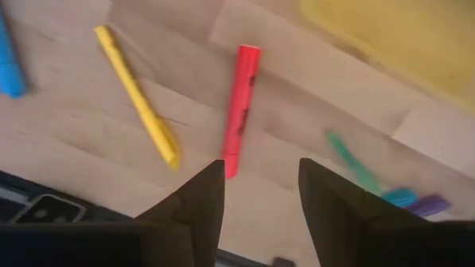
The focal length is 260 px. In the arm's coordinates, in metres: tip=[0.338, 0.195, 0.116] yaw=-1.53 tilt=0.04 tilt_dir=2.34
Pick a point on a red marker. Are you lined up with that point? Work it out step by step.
Red marker: at (241, 110)
Where the gripper would land: (257, 91)
Error right in the picture ≈ -0.013 m
Error up in the picture ≈ -0.011 m
Picture right, in the arm's axes = (cos(yaw), sin(yaw)) = (cos(-1.53), sin(-1.53)) = (0.041, -0.999)
Picture up, in the arm's axes = (-sin(yaw), cos(yaw)) = (0.999, 0.041)
Move = error right × picture right + error up × picture up = -0.013 × (0.041, -0.999) + (-0.011) × (0.999, 0.041) = (-0.012, 0.013) m
New position = tip + move = (0.338, 0.195) + (-0.012, 0.013) = (0.326, 0.208) m
Distance to move = √((-0.012)² + 0.013²) = 0.018 m
Lined up (within 0.02 m)? 0.018 < 0.02, so yes
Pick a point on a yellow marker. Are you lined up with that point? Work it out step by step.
Yellow marker: at (138, 98)
Where the gripper would land: (257, 91)
Error right in the picture ≈ -0.100 m
Error up in the picture ≈ -0.003 m
Picture right, in the arm's axes = (cos(yaw), sin(yaw)) = (cos(-1.53), sin(-1.53)) = (0.041, -0.999)
Picture up, in the arm's axes = (-sin(yaw), cos(yaw)) = (0.999, 0.041)
Move = error right × picture right + error up × picture up = -0.100 × (0.041, -0.999) + (-0.003) × (0.999, 0.041) = (-0.007, 0.100) m
New position = tip + move = (0.338, 0.195) + (-0.007, 0.100) = (0.331, 0.295) m
Distance to move = √((-0.007)² + 0.100²) = 0.100 m
Lined up (within 0.02 m)? 0.100 ≥ 0.02, so no
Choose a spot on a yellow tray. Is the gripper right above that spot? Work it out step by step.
Yellow tray: at (401, 29)
Where the gripper would land: (257, 91)
Error right in the picture ≈ 0.116 m
Error up in the picture ≈ 0.052 m
Picture right, in the arm's axes = (cos(yaw), sin(yaw)) = (cos(-1.53), sin(-1.53)) = (0.041, -0.999)
Picture up, in the arm's axes = (-sin(yaw), cos(yaw)) = (0.999, 0.041)
Move = error right × picture right + error up × picture up = 0.116 × (0.041, -0.999) + 0.052 × (0.999, 0.041) = (0.057, -0.114) m
New position = tip + move = (0.338, 0.195) + (0.057, -0.114) = (0.395, 0.081) m
Distance to move = √(0.057² + (-0.114)²) = 0.127 m
Lined up (within 0.02 m)? 0.127 ≥ 0.02, so no
